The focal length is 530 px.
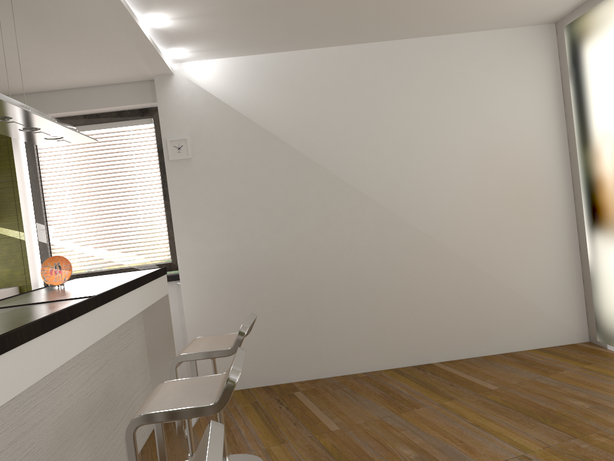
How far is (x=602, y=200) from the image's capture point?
13.6 feet

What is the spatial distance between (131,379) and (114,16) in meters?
2.23

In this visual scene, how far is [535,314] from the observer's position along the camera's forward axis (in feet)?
15.0

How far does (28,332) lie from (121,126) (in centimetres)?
323

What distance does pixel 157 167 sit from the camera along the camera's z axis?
468cm

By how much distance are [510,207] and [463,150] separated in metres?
0.64

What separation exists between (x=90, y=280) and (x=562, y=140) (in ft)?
12.9

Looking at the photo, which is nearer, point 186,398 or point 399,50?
point 186,398

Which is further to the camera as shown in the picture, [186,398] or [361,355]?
[361,355]

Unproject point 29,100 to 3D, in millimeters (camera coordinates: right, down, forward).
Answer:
(-2309, -1081, 4427)

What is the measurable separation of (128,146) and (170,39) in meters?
1.21

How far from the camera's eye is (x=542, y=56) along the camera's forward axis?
4.54 metres

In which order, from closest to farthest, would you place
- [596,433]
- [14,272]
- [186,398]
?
[186,398] < [596,433] < [14,272]

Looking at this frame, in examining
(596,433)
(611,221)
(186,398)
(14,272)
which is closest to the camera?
(186,398)

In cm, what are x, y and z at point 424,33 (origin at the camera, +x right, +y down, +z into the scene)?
(97, -162, 438)

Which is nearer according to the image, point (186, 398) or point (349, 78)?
point (186, 398)

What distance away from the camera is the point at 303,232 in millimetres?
4461

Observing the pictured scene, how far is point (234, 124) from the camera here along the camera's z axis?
4.41 metres

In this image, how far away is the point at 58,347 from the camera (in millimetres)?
1962

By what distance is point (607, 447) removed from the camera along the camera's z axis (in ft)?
9.04

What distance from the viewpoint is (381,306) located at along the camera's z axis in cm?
451

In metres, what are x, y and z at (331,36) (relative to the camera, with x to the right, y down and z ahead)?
(0.20, -1.52, 4.18)

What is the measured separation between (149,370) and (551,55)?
4156mm
